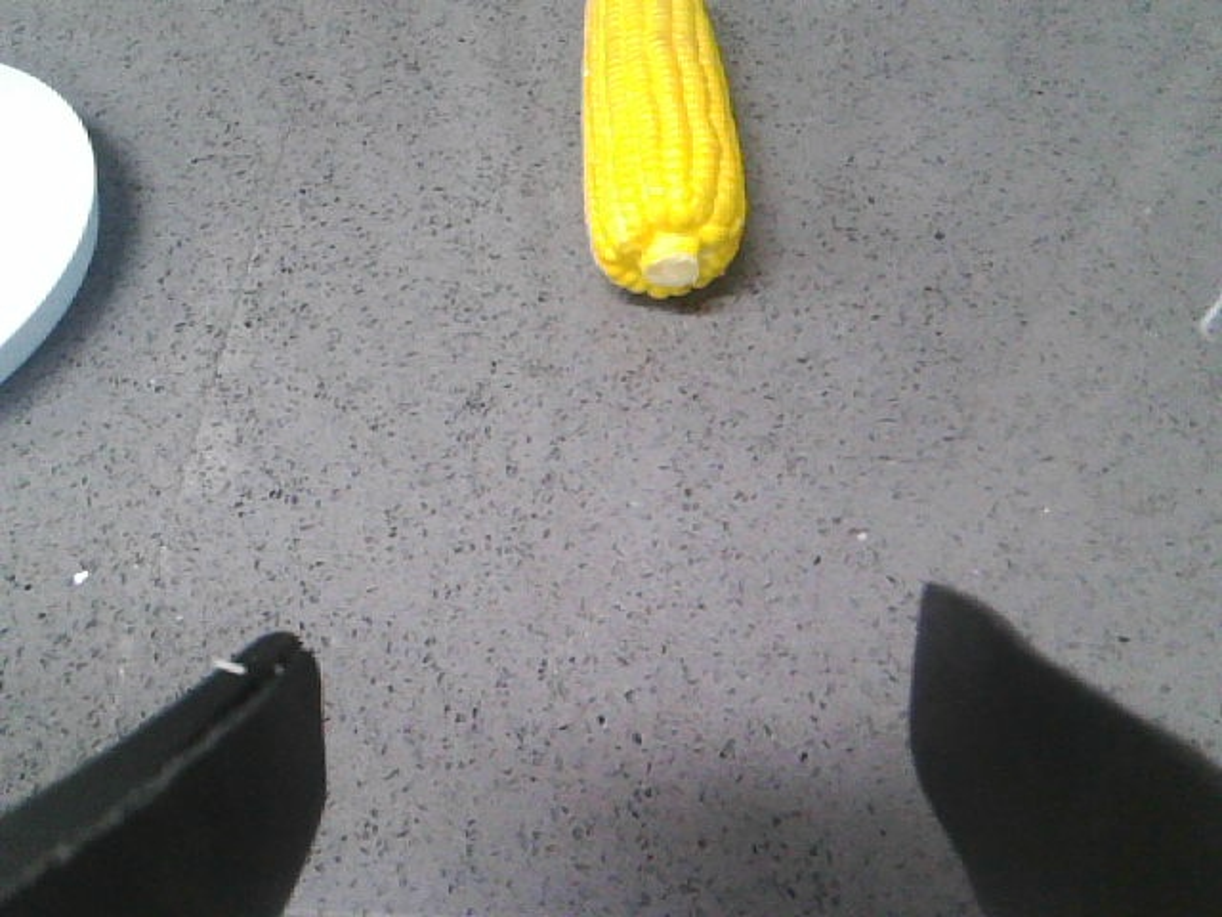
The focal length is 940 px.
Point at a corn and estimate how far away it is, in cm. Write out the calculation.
Location: (663, 157)
Opposite edges: (585, 150), (738, 145)
Apparent size = √((738 − 585)² + (150 − 145)²) = 153 px
True size ≈ 4.9 cm
Distance from the camera = focal length × true size / apparent size = 940 × 4.9 / 153 = 30.1 cm
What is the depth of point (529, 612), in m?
0.258
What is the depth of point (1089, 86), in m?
0.362
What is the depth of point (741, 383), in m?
0.296
